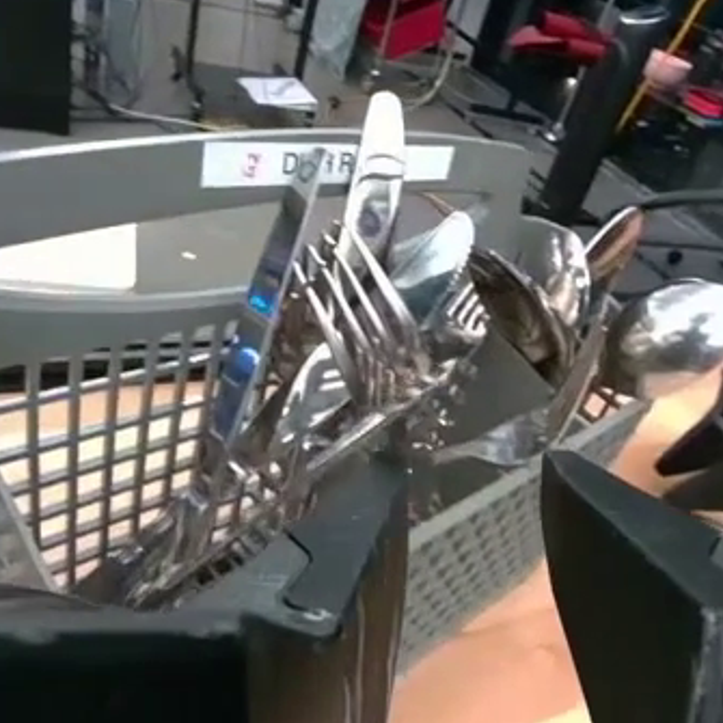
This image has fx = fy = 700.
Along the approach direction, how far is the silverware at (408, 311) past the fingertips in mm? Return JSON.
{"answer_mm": 109}
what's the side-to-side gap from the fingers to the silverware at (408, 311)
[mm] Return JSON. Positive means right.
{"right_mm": -6}
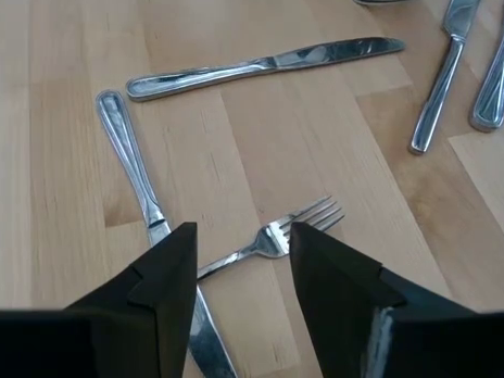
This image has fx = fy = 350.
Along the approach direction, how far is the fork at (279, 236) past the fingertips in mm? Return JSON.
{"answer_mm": 91}
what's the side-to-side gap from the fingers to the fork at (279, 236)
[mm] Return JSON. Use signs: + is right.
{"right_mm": 30}
